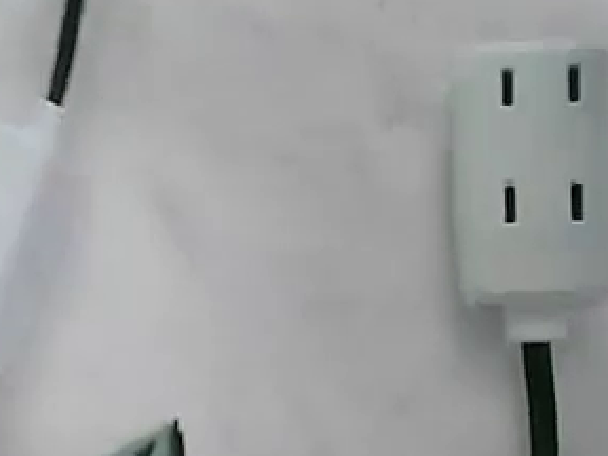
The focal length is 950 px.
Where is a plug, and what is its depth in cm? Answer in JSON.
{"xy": [530, 163], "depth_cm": 19.0}
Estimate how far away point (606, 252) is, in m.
0.189
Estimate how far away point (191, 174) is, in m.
0.207
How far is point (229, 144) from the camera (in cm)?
20.6
